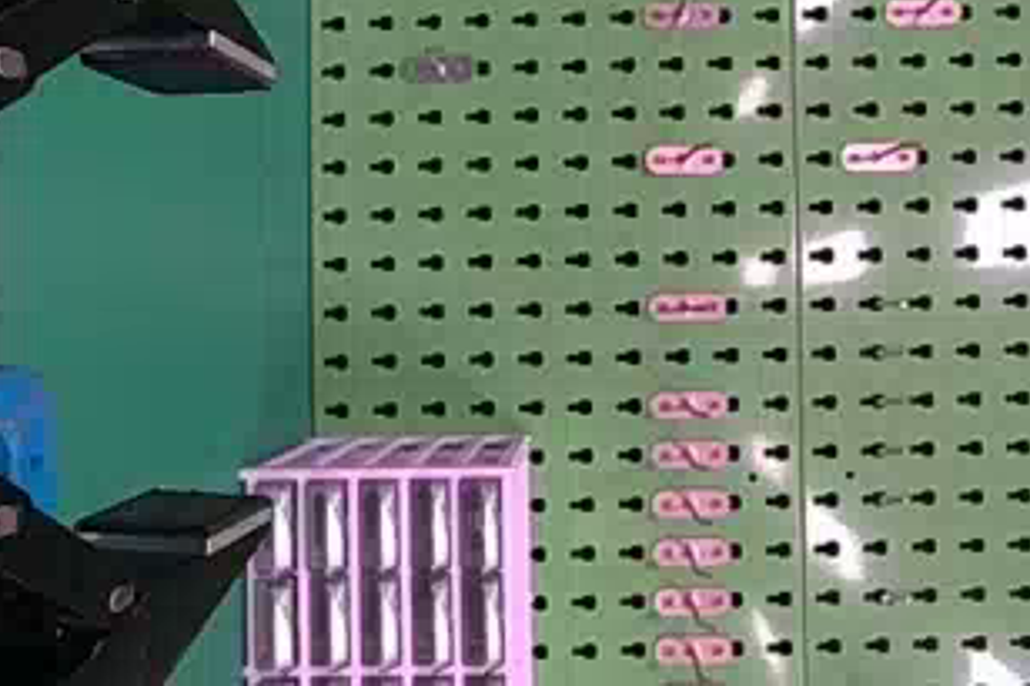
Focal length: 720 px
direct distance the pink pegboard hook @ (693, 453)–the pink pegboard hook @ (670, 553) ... 106 millimeters
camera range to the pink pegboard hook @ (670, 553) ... 734 millimeters
